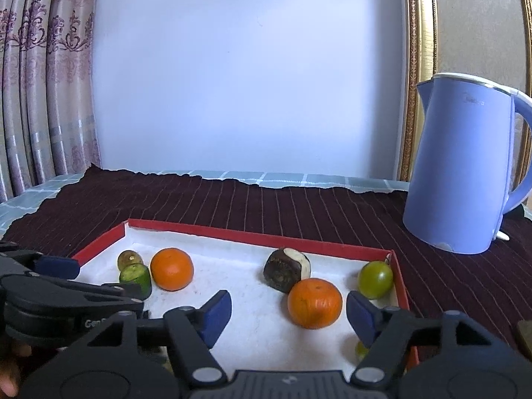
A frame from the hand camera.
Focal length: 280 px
If you edit the photo so the green grape located at <374, 279> and the orange located at <171, 268> trade places, would the orange located at <171, 268> then be on the left or right of the green grape located at <374, 279>?
right
In image pixels, stepping by dx = x of the blue electric kettle minus x of the green grape located at <374, 279> moves you which way, left or right?
right
Looking at this photo's reflection in a mirror, which side of the picture is the orange located at <171, 268> on, left or right?
right
If a tool must reach the green cut fruit located at <135, 276> from the side facing the blue electric kettle, is that right or left, from the camera's view?
right
If the items were numbered upward starting from the bottom of the picture, which of the blue electric kettle or the orange located at <171, 268> gets the smaller number?
the orange
Which way, right or left, is the correct direction to pan the camera to centre the green cut fruit located at <135, 276>?
left
